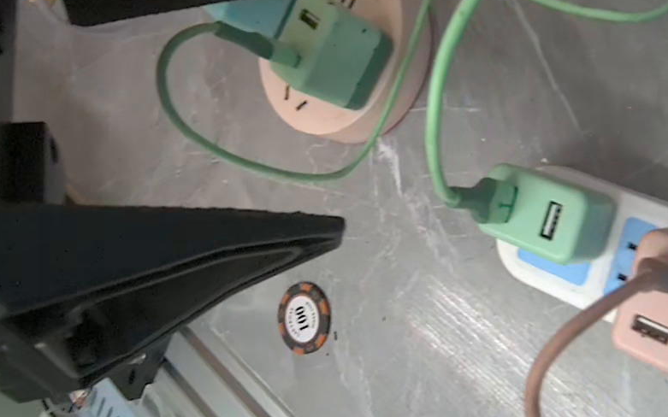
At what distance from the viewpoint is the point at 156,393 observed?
0.46 metres

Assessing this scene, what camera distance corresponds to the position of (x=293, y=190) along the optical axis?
0.38 m

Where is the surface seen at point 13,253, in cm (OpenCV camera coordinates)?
(-5.8, 0.8, 13.1)

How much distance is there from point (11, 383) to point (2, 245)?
1.91 inches

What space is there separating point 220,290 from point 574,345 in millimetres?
166

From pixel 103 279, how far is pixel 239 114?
28.7cm

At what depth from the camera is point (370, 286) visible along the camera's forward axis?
335 mm

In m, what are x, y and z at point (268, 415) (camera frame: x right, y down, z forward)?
(-0.036, 0.123, 0.389)

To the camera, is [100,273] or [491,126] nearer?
[100,273]

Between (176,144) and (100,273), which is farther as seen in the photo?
(176,144)

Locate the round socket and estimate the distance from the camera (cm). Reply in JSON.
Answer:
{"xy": [342, 125], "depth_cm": 31.6}

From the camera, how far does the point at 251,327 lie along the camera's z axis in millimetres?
397

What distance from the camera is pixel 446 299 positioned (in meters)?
0.30

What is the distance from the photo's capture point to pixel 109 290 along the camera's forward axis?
0.468 ft

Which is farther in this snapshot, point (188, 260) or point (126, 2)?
point (126, 2)

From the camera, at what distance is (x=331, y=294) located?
0.35 m

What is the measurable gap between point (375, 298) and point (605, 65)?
0.17 m

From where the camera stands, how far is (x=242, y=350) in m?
0.40

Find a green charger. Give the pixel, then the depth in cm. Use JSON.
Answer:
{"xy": [552, 223], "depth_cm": 18.9}
